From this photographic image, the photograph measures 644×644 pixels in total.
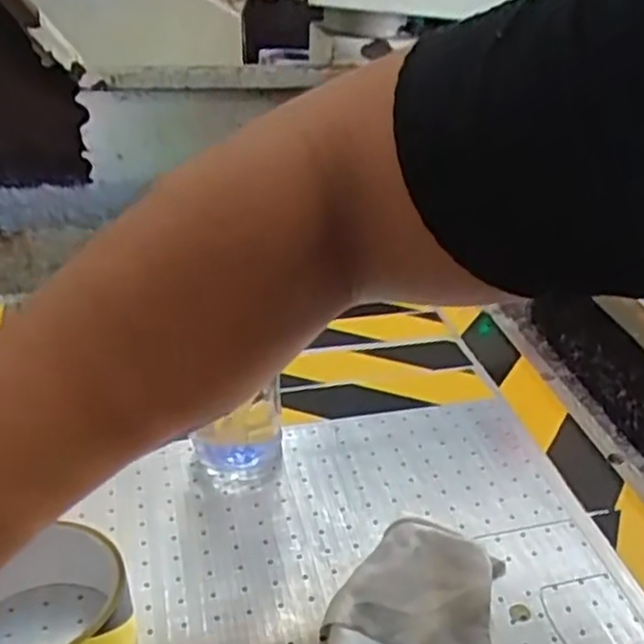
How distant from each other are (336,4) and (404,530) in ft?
1.887

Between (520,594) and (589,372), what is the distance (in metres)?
0.289

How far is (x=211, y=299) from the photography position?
284mm

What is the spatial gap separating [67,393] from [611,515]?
322 millimetres

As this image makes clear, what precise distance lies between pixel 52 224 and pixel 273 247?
636 millimetres

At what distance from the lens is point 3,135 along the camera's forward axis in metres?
0.804

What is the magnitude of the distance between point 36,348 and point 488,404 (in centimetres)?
33.3

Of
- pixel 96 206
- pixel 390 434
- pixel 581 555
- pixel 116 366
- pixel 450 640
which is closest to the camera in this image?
pixel 116 366

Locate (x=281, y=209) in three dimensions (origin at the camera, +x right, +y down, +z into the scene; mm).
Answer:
(-15, -41, 291)

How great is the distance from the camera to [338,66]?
2.743 feet

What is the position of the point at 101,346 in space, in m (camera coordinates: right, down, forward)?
(-0.077, 0.009, 0.273)

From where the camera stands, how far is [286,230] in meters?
0.290

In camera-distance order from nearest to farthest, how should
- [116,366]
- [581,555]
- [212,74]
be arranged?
[116,366] → [581,555] → [212,74]

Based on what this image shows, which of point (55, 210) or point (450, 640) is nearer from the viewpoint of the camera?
point (450, 640)

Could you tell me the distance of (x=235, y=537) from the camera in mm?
417

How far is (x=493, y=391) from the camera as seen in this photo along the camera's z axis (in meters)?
0.536

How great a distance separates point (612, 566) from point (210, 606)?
21.9cm

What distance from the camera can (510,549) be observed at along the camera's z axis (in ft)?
1.338

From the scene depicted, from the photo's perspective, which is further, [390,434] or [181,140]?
[181,140]

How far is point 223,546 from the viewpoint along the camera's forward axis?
41.3 centimetres

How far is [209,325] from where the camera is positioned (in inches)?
11.22

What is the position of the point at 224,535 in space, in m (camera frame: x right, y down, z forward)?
(-0.054, 0.120, 0.420)

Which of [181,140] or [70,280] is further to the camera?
[181,140]
